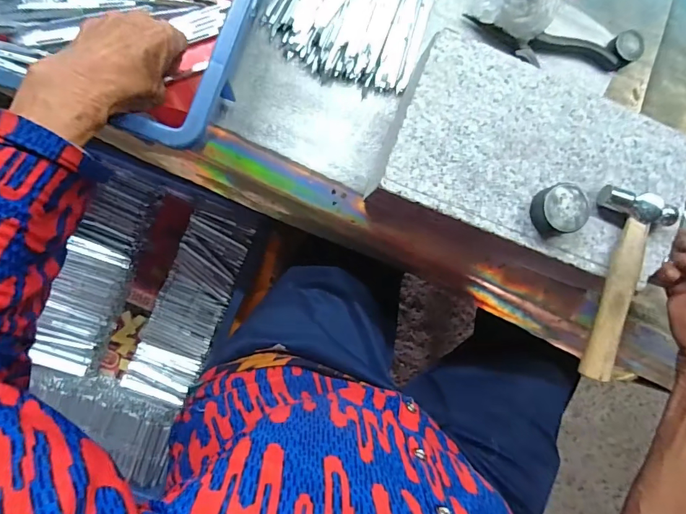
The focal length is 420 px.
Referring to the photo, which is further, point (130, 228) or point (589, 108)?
point (130, 228)

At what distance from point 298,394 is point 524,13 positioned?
0.411 m

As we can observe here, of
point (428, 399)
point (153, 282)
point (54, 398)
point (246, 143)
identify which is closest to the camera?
point (246, 143)

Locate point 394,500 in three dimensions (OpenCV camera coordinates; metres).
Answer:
(0.030, 0.142, 0.240)

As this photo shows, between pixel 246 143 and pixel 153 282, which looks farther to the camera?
pixel 153 282

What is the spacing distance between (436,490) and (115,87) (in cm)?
34.3

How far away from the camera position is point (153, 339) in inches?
23.71

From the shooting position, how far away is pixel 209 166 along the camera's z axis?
0.425m

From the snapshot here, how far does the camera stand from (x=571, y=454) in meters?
0.975

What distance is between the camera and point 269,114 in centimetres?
40.1

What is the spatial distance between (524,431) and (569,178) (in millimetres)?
282

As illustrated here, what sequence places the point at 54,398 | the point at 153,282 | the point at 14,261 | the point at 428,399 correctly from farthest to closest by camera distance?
the point at 153,282 → the point at 54,398 → the point at 428,399 → the point at 14,261

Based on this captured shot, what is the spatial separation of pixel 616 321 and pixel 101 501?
1.173 ft

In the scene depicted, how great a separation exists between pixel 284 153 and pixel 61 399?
1.514 feet

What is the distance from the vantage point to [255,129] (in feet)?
1.311

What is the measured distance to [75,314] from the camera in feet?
1.974

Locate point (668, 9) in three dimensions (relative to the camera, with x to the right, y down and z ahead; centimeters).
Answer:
(35.1, -26.6, 45.2)

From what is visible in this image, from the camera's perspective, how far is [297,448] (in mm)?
271

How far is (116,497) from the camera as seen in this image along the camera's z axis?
0.199 meters

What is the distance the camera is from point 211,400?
39.8 cm

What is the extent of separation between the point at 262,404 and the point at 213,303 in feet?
0.870

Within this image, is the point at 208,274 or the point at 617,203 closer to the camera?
the point at 617,203

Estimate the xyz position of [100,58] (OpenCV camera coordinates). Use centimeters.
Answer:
(-15.8, -12.9, 28.0)
